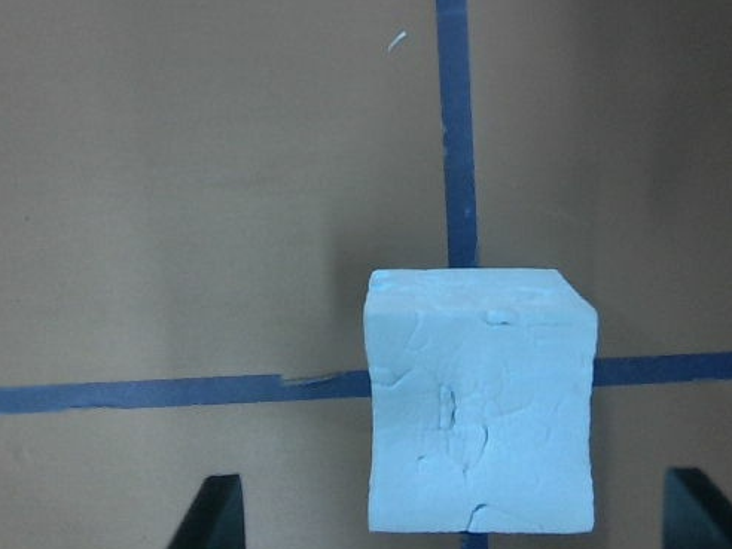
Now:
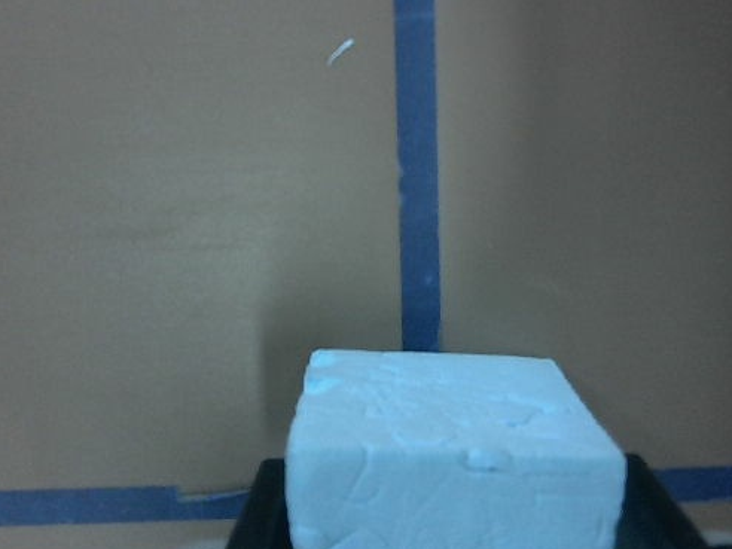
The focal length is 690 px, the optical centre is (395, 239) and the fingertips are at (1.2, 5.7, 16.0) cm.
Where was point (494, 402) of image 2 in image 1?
[507, 291]
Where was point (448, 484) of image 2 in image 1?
[475, 334]
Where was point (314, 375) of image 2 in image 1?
[376, 282]
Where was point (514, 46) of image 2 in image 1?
[529, 31]
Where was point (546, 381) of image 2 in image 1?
[547, 279]
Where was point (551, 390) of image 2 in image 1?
[550, 283]
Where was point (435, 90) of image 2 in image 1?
[469, 66]
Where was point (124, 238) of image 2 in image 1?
[237, 186]
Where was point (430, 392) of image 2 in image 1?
[461, 287]
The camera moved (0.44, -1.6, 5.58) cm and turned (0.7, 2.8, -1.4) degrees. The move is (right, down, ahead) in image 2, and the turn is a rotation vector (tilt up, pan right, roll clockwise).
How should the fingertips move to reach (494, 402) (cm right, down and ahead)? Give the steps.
In image 1: (507, 291)
Lens distortion: small
Corrected for the turn = (507, 291) rotated by (-0.7, -2.8, 1.4) degrees = (471, 301)
Shift in y = 301 − 402 = -101 px
Pixels from centre = 301 − 239 = 62 px
Depth = (focal length × move down − pixels from centre × move ahead) / shift = (690 × (-1.6) − 62 × 5.58) / (-101) = (-1104 − 345.96) / (-101) = -1449.96 / (-101) = 14.4 cm
Right of the camera = (x − centre x) × depth / focal length = (494 − 395) × 14.4 / 690 = 2.1 cm
Down from the camera = (y − centre y) × depth / focal length = (402 − 239) × 14.4 / 690 = 3.4 cm
From the fingertips = (right, down, depth) − fingertips = (2.1, 3.4, 14.4) − (1.2, 5.7, 16.0) = (0.9, -2.3, -1.6) cm
Between the fingers? no
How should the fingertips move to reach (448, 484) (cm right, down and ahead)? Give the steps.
In image 1: (475, 334)
Lens distortion: small
Corrected for the turn = (475, 334) rotated by (-0.7, -2.8, 1.4) degrees = (439, 344)
Shift in y = 344 − 484 = -140 px
Pixels from centre = 344 − 239 = 105 px
Depth = (focal length × move down − pixels from centre × move ahead) / shift = (690 × (-1.6) − 105 × 5.58) / (-140) = (-1104 − 585.9) / (-140) = -1689.9 / (-140) = 12.1 cm
Right of the camera = (x − centre x) × depth / focal length = (448 − 395) × 12.1 / 690 = 0.9 cm
Down from the camera = (y − centre y) × depth / focal length = (484 − 239) × 12.1 / 690 = 4.3 cm
From the fingertips = (right, down, depth) − fingertips = (0.9, 4.3, 12.1) − (1.2, 5.7, 16.0) = (-0.3, -1.4, -3.9) cm
Between the fingers? no
